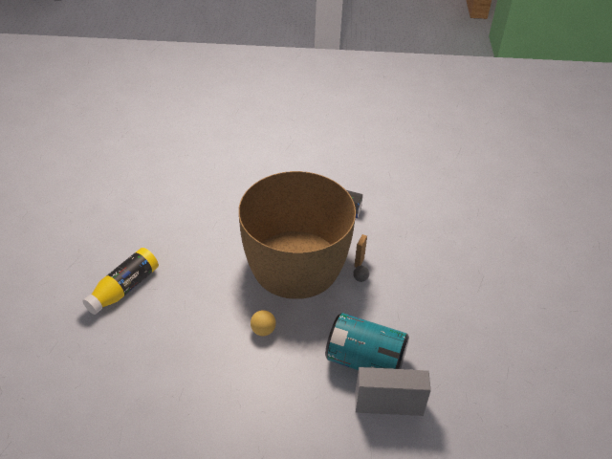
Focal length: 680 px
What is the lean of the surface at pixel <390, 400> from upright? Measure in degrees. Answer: 0
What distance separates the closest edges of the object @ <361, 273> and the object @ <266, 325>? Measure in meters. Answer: 0.16
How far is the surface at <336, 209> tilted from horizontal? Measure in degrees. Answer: 85
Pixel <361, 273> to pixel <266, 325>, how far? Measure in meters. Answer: 0.19
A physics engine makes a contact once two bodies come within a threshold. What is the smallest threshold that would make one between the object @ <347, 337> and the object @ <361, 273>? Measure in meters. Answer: 0.10
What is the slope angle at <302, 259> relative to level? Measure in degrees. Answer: 89
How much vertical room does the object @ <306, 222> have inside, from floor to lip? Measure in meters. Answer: 0.13
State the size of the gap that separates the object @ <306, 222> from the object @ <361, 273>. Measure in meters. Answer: 0.02
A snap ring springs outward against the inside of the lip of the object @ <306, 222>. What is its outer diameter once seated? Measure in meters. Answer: 0.18
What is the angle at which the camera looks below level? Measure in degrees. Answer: 46
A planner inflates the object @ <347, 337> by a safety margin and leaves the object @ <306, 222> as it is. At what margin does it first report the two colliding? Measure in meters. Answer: 0.07
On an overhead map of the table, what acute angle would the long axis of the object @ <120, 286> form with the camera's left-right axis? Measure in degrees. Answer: 54
